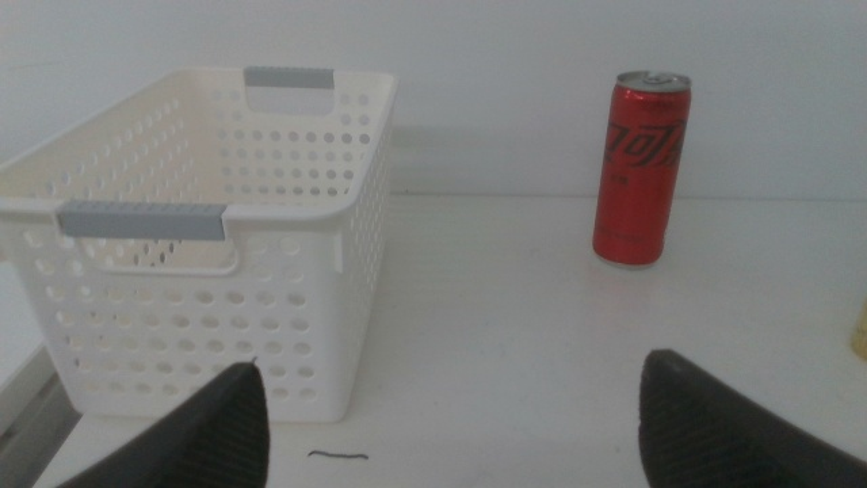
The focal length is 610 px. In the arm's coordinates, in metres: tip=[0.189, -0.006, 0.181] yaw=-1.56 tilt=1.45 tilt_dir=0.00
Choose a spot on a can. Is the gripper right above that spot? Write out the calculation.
Can: pixel (644, 168)
Going straight down, the gripper lands: below the image
Gap right in the image ≈ 0.157 m
Gap up in the image ≈ 0.333 m
Image right, in the arm's axes = (cos(yaw), sin(yaw)) = (cos(-1.56), sin(-1.56)) = (0.011, -1.000)
Image up, in the arm's axes = (-sin(yaw), cos(yaw)) = (1.000, 0.011)
Move = gap right × image right + gap up × image up = 0.157 × (0.011, -1.000) + 0.333 × (1.000, 0.011) = (0.335, -0.153) m
Target = tip + move = (0.189, -0.006) + (0.335, -0.153) = (0.524, -0.159) m
Length of the move = √(0.335² + (-0.153)²) = 0.368 m
Lined up (within 0.02 m)? 0.368 ≥ 0.02, so no
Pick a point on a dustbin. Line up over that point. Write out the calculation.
Dustbin: pixel (339, 258)
Going straight down, the gripper lands: below the image
Gap right in the image ≈ -0.045 m
Gap up in the image ≈ 0.158 m
Image right, in the arm's axes = (cos(yaw), sin(yaw)) = (cos(-1.56), sin(-1.56)) = (0.011, -1.000)
Image up, in the arm's axes = (-sin(yaw), cos(yaw)) = (1.000, 0.011)
Move = gap right × image right + gap up × image up = -0.045 × (0.011, -1.000) + 0.158 × (1.000, 0.011) = (0.158, 0.047) m
Target = tip + move = (0.189, -0.006) + (0.158, 0.047) = (0.347, 0.041) m
Length of the move = √(0.158² + 0.047²) = 0.165 m
Already lined up (within 0.02 m)? 0.165 ≥ 0.02, so no
